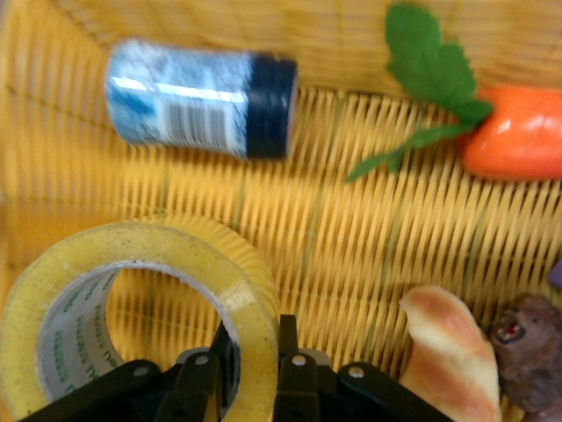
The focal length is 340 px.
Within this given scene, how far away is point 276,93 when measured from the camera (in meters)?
0.144

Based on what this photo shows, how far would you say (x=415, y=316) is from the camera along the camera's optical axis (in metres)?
0.172

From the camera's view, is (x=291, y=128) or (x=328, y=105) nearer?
(x=291, y=128)

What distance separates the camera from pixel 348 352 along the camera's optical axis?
196 millimetres

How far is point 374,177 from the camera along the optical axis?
7.32 inches

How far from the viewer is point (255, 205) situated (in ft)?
0.633

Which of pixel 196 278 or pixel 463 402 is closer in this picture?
pixel 196 278

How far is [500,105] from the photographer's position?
144 mm

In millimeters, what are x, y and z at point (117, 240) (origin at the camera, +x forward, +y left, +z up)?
(126, 62, -10)

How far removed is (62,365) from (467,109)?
20.2 cm

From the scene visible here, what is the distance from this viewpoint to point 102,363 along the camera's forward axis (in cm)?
15.9

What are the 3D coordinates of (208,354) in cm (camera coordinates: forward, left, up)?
(12.2, 2.7, -5.1)

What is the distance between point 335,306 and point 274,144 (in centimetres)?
10.1

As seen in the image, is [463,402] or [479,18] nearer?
[479,18]

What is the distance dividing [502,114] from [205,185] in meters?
0.150

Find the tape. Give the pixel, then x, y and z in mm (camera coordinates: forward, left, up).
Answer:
(140, 307), at (209, 89, -59)

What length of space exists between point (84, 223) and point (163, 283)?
0.184ft

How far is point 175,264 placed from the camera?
126 mm
